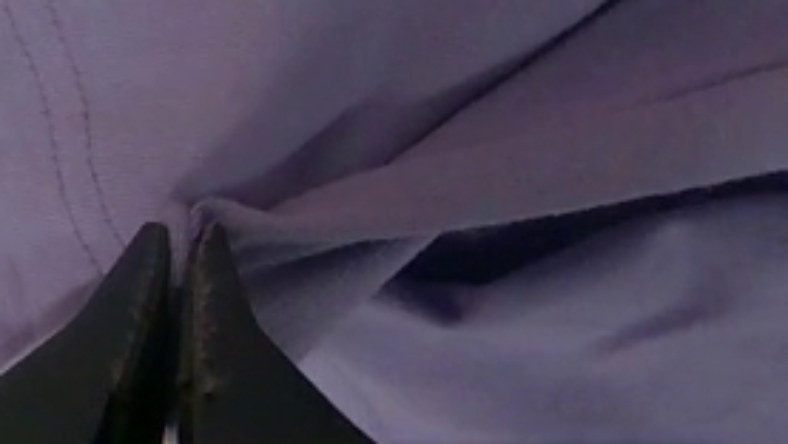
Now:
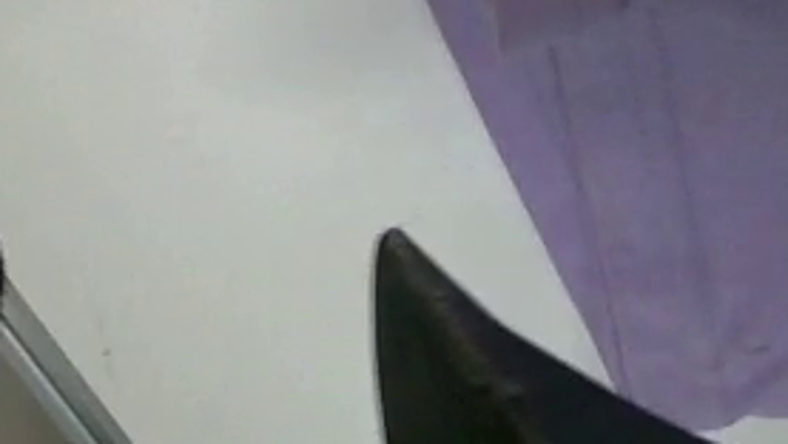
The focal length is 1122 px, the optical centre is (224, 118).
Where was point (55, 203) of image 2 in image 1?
out of view
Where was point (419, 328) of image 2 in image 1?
on the gripper
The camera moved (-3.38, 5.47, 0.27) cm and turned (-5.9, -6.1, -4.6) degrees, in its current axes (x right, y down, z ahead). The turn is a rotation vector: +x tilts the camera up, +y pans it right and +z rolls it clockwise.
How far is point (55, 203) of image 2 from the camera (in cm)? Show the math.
Match in image 1: out of view, so can't triangulate
Depth ≈ 29.7 cm
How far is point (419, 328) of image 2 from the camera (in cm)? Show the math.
Match in image 1: it moves with the camera, so can't triangulate
Depth ≈ 10.7 cm
